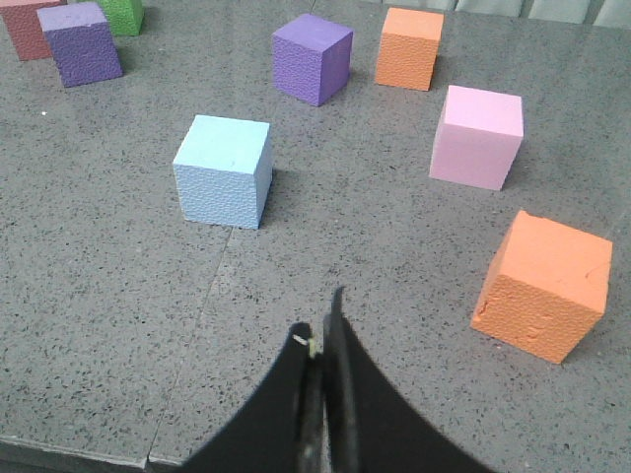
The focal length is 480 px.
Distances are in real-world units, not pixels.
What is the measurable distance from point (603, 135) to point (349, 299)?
33.5 centimetres

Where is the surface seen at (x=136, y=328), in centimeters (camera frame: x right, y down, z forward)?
(-11.5, 6.8, 31.9)

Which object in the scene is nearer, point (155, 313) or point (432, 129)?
point (155, 313)

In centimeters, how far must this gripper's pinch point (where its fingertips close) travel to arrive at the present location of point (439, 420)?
20.1

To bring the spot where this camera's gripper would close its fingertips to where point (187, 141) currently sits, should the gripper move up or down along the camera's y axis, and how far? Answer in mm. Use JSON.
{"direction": "up", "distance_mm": 94}

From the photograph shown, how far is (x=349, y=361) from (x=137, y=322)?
26.4cm

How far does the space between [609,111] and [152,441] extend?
1.745 ft

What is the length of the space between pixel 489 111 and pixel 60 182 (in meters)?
0.36

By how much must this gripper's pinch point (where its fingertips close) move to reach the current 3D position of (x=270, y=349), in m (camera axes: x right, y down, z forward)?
(-0.030, 0.048, 0.196)

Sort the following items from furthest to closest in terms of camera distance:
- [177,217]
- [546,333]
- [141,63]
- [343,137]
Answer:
[141,63]
[343,137]
[177,217]
[546,333]

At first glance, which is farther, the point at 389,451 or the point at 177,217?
the point at 177,217

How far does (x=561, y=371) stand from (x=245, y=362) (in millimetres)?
199

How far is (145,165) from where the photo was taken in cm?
43.1

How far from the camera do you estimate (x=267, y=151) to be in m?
0.38

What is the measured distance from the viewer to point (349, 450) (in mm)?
65

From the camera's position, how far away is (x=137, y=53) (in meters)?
0.56

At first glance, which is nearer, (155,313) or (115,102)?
(155,313)

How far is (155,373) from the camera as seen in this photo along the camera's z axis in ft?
0.98

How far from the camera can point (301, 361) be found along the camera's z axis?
9.3cm

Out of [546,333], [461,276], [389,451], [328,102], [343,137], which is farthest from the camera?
[328,102]

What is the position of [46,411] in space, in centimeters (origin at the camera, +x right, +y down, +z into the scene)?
(-15.2, 10.7, 28.1)

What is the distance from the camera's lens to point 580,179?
440 millimetres

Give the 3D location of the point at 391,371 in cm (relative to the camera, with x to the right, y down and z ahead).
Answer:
(5.0, 9.2, 30.5)

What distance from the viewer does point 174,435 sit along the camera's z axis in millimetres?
275

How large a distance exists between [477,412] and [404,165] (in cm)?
22.8

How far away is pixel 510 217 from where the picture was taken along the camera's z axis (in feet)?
1.32

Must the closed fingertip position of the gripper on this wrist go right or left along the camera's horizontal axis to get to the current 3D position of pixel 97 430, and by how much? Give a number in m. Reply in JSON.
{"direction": "left", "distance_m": 0.124}
